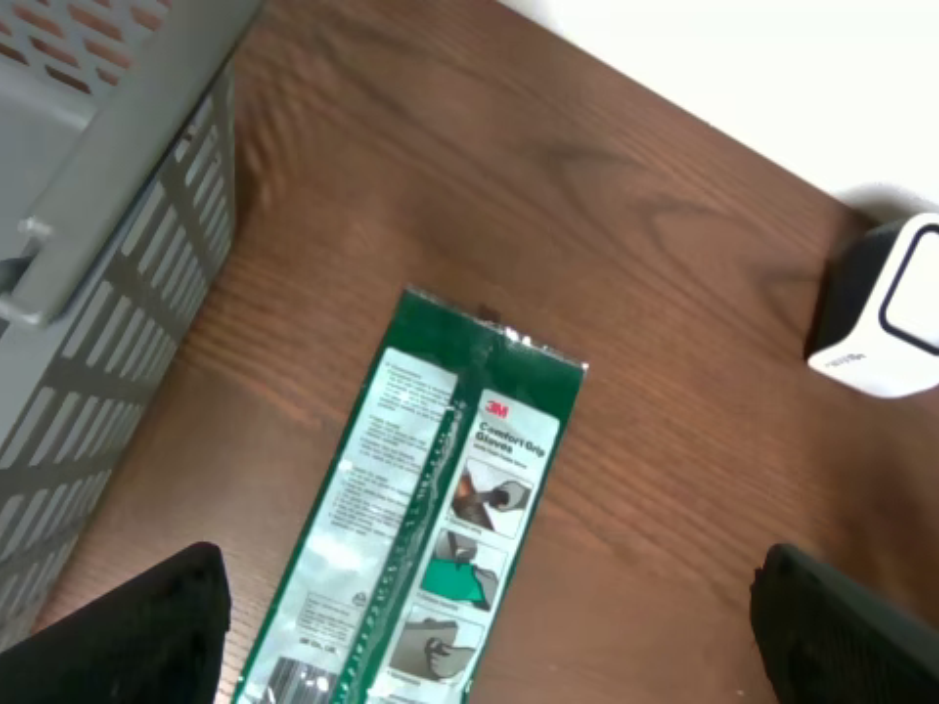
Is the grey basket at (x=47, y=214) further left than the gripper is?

yep

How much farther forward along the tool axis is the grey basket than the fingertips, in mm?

65 mm

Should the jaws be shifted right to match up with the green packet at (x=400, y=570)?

nope

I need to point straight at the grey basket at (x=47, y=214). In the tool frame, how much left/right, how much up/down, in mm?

95 mm left; 39 mm up

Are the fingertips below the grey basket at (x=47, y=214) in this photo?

yep

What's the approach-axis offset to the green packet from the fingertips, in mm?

225 mm

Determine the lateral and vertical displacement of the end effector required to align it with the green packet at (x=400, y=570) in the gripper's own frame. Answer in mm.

55 mm left; 224 mm down

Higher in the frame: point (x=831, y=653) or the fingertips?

the fingertips

